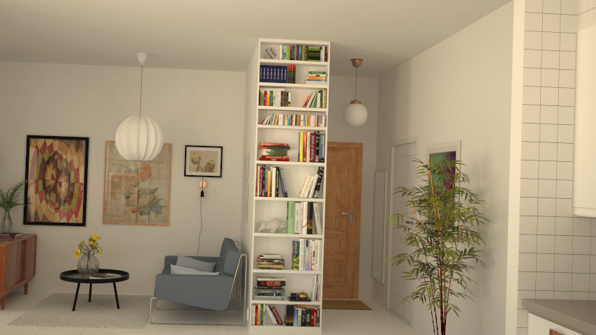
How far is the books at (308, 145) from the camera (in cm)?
624.5
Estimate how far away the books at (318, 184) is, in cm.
623.8
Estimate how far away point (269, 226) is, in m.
6.103
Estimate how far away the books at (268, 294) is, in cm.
620.2
